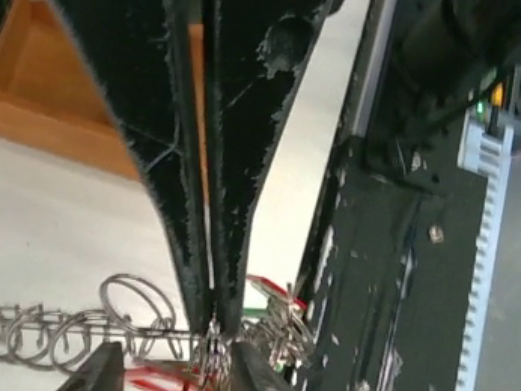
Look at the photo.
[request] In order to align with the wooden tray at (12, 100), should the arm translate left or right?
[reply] I'd say left.
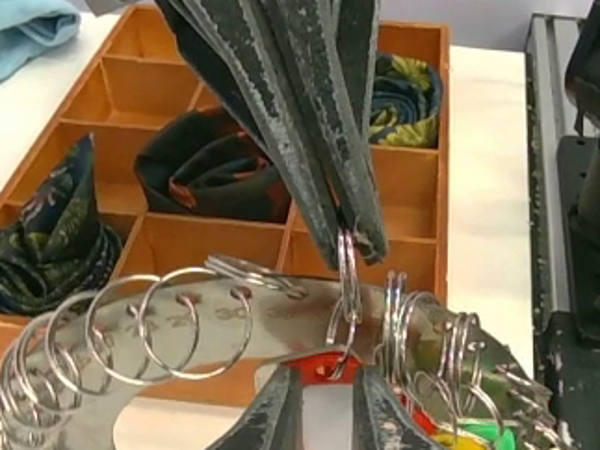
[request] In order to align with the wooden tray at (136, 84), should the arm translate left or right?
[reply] I'd say left.
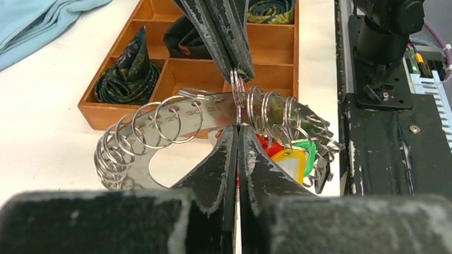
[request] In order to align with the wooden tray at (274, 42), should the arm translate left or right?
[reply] I'd say right.
